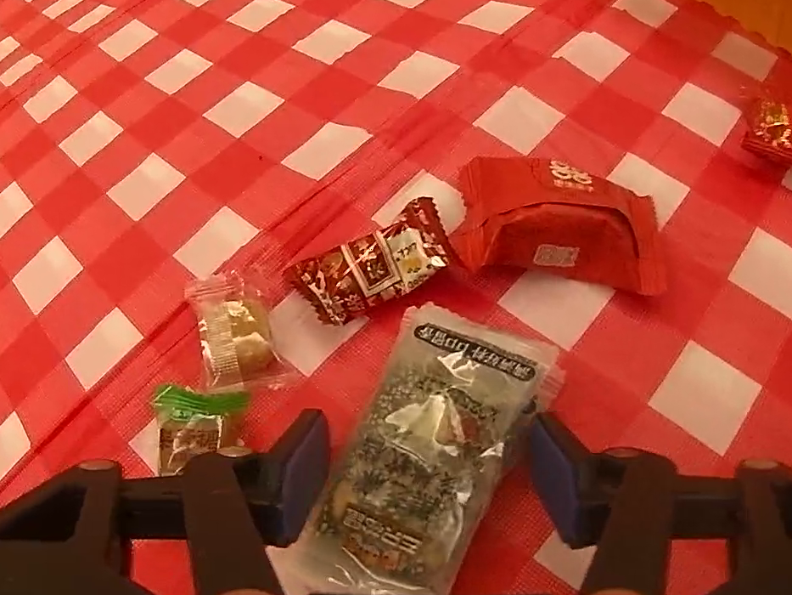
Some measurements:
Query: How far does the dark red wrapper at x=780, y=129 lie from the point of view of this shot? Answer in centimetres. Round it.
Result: Estimated at 21 centimetres.
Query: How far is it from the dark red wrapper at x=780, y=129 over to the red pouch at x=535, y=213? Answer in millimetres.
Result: Approximately 111 millimetres.
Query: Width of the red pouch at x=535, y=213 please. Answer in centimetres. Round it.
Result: I'd say 3 centimetres.
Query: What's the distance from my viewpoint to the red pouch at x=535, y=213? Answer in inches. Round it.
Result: Roughly 7 inches from the viewpoint.
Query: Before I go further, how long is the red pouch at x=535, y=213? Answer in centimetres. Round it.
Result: About 6 centimetres.
